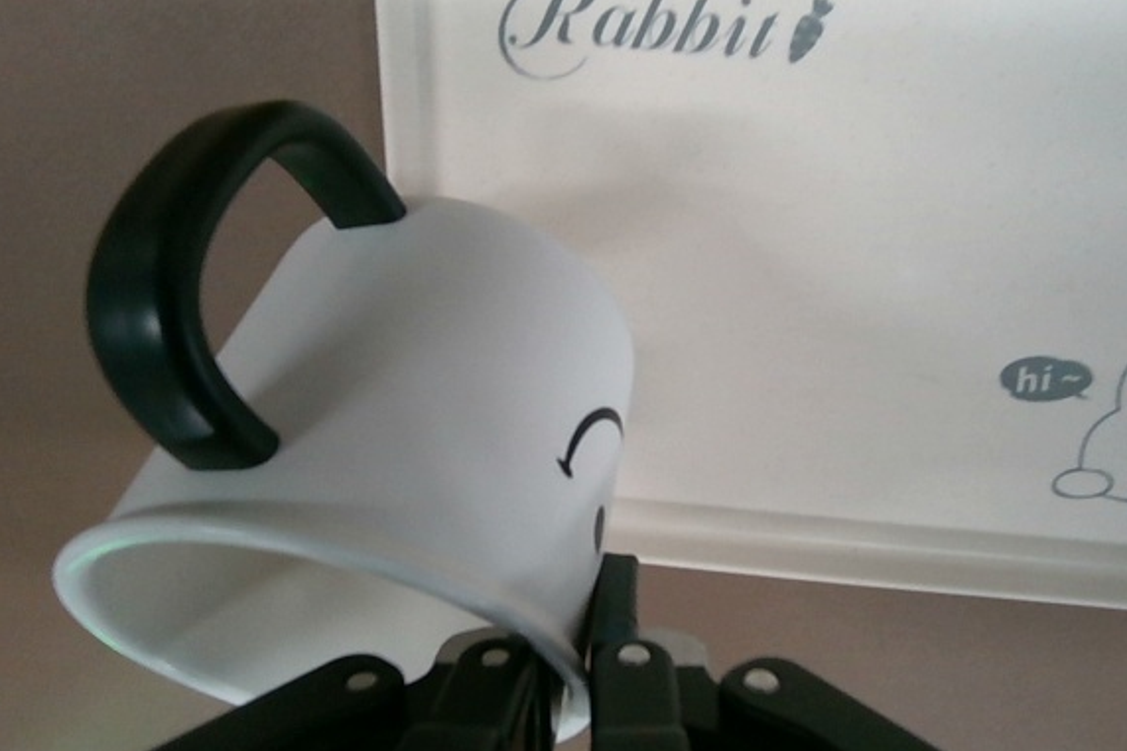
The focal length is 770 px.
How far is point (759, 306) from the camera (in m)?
0.232
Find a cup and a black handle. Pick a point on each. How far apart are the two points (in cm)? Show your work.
Cup: at (381, 476), depth: about 11.3 cm
Black handle: at (148, 341), depth: about 9.4 cm
Difference in the image plane: about 3.1 cm
Depth difference = 11.3 - 9.4 = 1.9 cm
Distance = sqrt(difference in the image plane^2 + depth difference^2) = sqrt(3.1^2 + 1.9^2) = 3.6 cm
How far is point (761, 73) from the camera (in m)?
0.203
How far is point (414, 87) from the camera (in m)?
0.210
